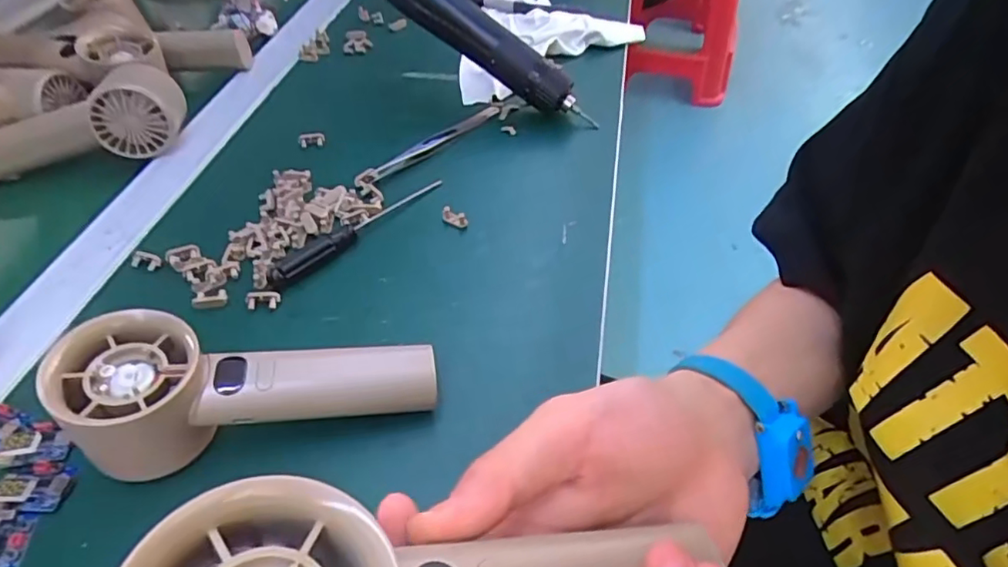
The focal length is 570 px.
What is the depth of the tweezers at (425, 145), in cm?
44.3
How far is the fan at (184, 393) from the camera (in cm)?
26.4
